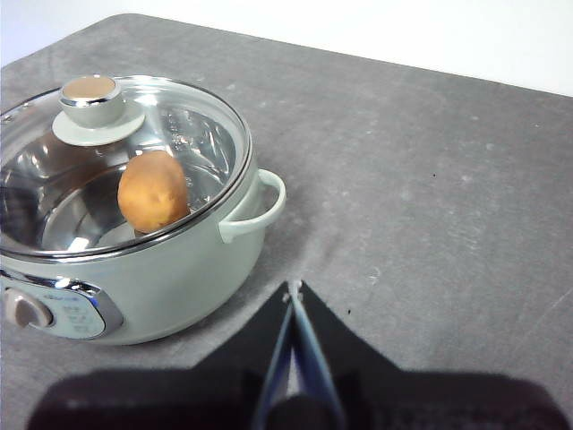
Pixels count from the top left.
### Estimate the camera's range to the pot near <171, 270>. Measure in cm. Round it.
30cm

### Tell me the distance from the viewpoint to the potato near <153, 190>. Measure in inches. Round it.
14in

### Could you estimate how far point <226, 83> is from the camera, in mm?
706mm

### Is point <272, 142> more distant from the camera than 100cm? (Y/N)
N

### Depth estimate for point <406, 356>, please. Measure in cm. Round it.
36cm

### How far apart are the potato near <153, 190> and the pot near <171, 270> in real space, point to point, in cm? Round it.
10cm

